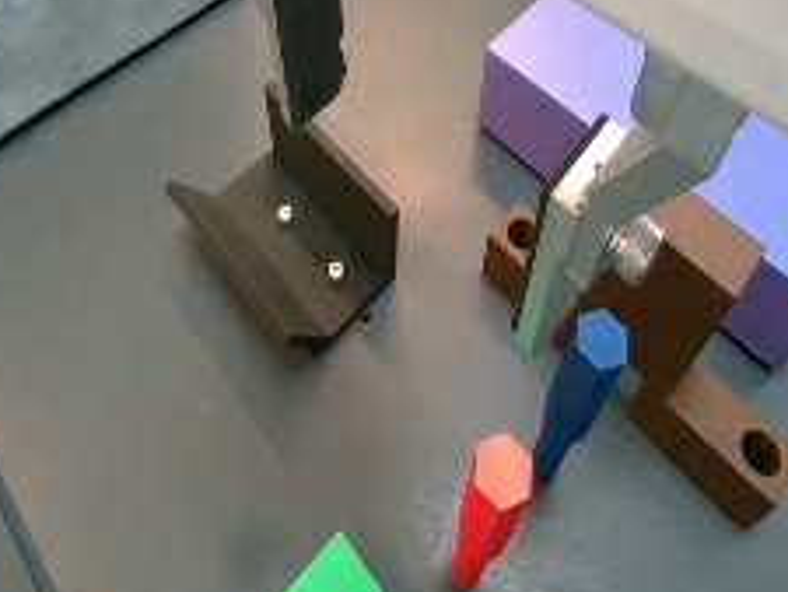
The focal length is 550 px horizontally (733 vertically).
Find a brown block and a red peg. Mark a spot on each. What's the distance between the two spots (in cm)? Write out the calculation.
Brown block: at (716, 436), depth: about 27.6 cm
Red peg: at (499, 481), depth: about 19.3 cm
Difference across the image: about 12.8 cm
Depth difference = 27.6 - 19.3 = 8.3 cm
Total distance = sqrt(difference across the image^2 + depth difference^2) = sqrt(12.8^2 + 8.3^2) = 15.3 cm
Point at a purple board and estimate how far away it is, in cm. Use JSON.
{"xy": [558, 68], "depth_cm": 36.1}
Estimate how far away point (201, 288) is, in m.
0.351
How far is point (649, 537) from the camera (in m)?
0.284
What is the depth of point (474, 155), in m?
0.403
